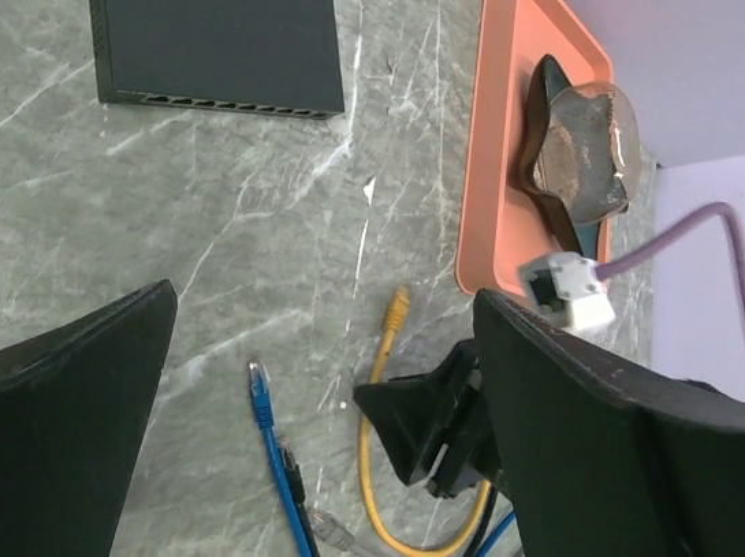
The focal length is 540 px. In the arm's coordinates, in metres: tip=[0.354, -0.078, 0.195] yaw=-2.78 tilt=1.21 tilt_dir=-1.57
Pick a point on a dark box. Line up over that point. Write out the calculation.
Dark box: pixel (205, 21)
Going straight down, the gripper lands at: (100, 309)
Gap right in the image ≈ 0.032 m
Gap up in the image ≈ 0.166 m
Image right, in the arm's axes = (cos(yaw), sin(yaw)) = (cos(-2.78), sin(-2.78)) = (-0.935, -0.354)
Image up, in the arm's axes = (-sin(yaw), cos(yaw)) = (0.354, -0.935)
Move = gap right × image right + gap up × image up = 0.032 × (-0.935, -0.354) + 0.166 × (0.354, -0.935) = (0.029, -0.167) m
Target = tip + move = (0.354, -0.078) + (0.029, -0.167) = (0.383, -0.245) m
Distance to move = √(0.029² + (-0.167)²) = 0.169 m
Lined up before the move (within 0.02 m)? 0.169 ≥ 0.02, so no
